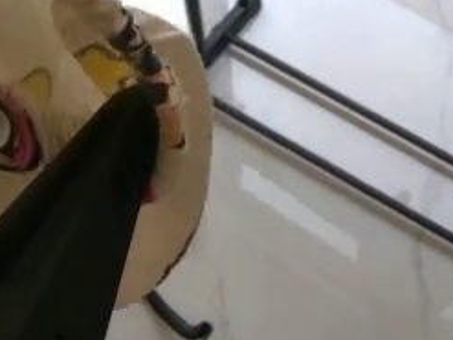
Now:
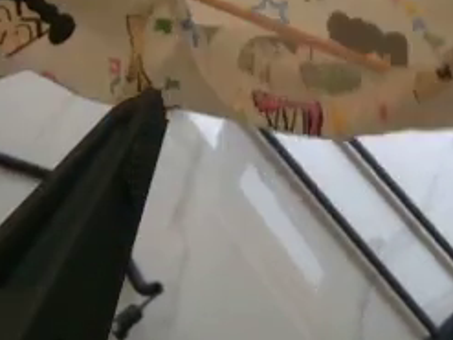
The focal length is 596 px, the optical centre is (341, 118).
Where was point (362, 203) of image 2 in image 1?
[378, 161]
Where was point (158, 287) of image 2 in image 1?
[206, 327]
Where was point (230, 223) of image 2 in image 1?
[251, 232]
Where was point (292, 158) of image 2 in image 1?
[287, 139]
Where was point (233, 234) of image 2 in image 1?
[259, 242]
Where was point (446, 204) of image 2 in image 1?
out of view
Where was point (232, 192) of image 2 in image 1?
[241, 199]
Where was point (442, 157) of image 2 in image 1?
[443, 85]
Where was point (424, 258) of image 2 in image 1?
out of view
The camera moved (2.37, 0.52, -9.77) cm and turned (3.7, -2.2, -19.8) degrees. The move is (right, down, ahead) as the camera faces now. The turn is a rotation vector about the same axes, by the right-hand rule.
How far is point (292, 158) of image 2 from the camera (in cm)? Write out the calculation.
Same point in image 1: (287, 139)
Lens distortion: small
Without the rotation = (287, 139) rotated by (-3.7, 2.2, 19.8) degrees = (299, 161)
Disparity in x = 299 - 292 = 7 px, too small to triangulate
Depth by eye ≈ 115.6 cm
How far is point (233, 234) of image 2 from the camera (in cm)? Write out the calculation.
Same point in image 1: (259, 242)
Lens distortion: small
Without the rotation = (259, 242) rotated by (-3.7, 2.2, 19.8) degrees = (237, 249)
Disparity in y = 249 - 234 = 15 px
Pixels from centre = 249 - 118 = 131 px
Depth = (focal length × move down - pixels from centre × move ahead) / disparity = (596 × 0.52 - 131 × (-9.77)) / 15 = (309.92 - (-1279.87)) / 15 = 1589.79 / 15 = 106.0 cm
